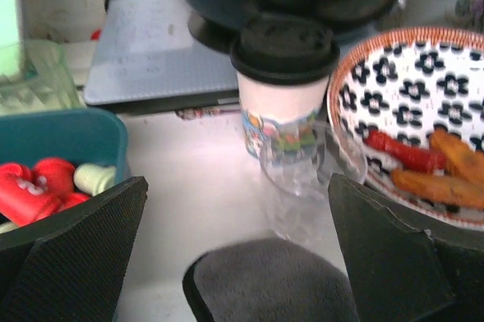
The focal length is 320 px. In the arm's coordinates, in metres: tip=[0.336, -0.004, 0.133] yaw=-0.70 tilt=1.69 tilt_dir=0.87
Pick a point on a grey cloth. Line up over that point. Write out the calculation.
Grey cloth: at (266, 289)
Where the gripper would land: (234, 268)
Gap right in the picture ≈ 0.020 m
Gap up in the picture ≈ -0.019 m
Picture right, in the arm's axes = (cos(yaw), sin(yaw)) = (cos(-0.70), sin(-0.70)) = (0.765, -0.644)
Picture up, in the arm's axes = (-sin(yaw), cos(yaw)) = (0.644, 0.765)
Move = gap right × picture right + gap up × picture up = 0.020 × (0.765, -0.644) + (-0.019) × (0.644, 0.765) = (0.003, -0.027) m
New position = tip + move = (0.336, -0.004) + (0.003, -0.027) = (0.339, -0.031) m
Distance to move = √(0.003² + (-0.027)²) = 0.027 m
Lined up already (within 0.02 m)? 0.027 ≥ 0.02, so no
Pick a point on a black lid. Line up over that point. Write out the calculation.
Black lid: at (279, 49)
Where the gripper would land: (234, 268)
Gap right in the picture ≈ 0.037 m
Gap up in the picture ≈ 0.124 m
Picture right, in the arm's axes = (cos(yaw), sin(yaw)) = (cos(-0.70), sin(-0.70)) = (0.765, -0.644)
Picture up, in the arm's axes = (-sin(yaw), cos(yaw)) = (0.644, 0.765)
Move = gap right × picture right + gap up × picture up = 0.037 × (0.765, -0.644) + 0.124 × (0.644, 0.765) = (0.108, 0.071) m
New position = tip + move = (0.336, -0.004) + (0.108, 0.071) = (0.444, 0.067) m
Distance to move = √(0.108² + 0.071²) = 0.129 m
Lined up already (within 0.02 m)? 0.129 ≥ 0.02, so no
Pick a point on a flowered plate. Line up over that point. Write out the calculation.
Flowered plate: at (405, 84)
Where the gripper would land: (234, 268)
Gap right in the picture ≈ 0.172 m
Gap up in the picture ≈ 0.181 m
Picture right, in the arm's axes = (cos(yaw), sin(yaw)) = (cos(-0.70), sin(-0.70)) = (0.765, -0.644)
Picture up, in the arm's axes = (-sin(yaw), cos(yaw)) = (0.644, 0.765)
Move = gap right × picture right + gap up × picture up = 0.172 × (0.765, -0.644) + 0.181 × (0.644, 0.765) = (0.248, 0.028) m
New position = tip + move = (0.336, -0.004) + (0.248, 0.028) = (0.584, 0.024) m
Distance to move = √(0.248² + 0.028²) = 0.250 m
Lined up already (within 0.02 m)? 0.250 ≥ 0.02, so no
